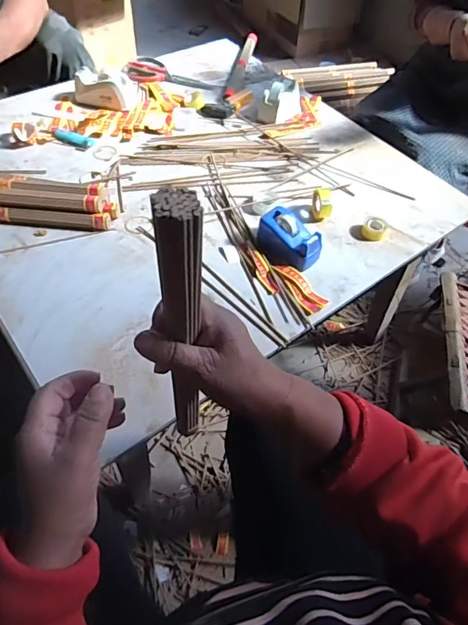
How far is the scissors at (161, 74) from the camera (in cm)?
99.6
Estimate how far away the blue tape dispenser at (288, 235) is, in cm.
68.8
